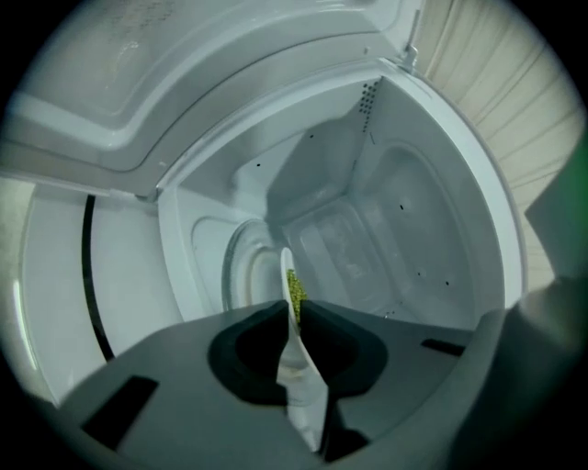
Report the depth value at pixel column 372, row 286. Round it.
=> Maybe 25 centimetres.
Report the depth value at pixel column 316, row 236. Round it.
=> Maybe 28 centimetres.
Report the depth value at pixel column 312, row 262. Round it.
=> Maybe 28 centimetres.
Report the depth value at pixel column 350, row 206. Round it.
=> Maybe 26 centimetres.
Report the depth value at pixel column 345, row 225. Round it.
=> Maybe 26 centimetres.
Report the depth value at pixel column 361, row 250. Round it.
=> Maybe 26 centimetres.
